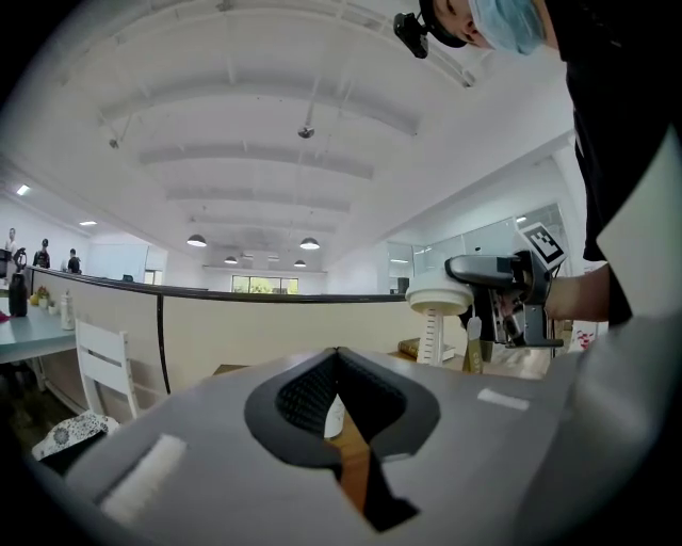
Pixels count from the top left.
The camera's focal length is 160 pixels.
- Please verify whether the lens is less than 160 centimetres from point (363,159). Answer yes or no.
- No.
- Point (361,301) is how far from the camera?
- About 74.7 centimetres.
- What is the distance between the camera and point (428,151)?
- About 190.1 centimetres.
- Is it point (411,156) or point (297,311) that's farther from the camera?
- Point (411,156).
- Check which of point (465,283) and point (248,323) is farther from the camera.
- Point (248,323).
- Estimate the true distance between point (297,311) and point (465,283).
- About 60.5 centimetres.
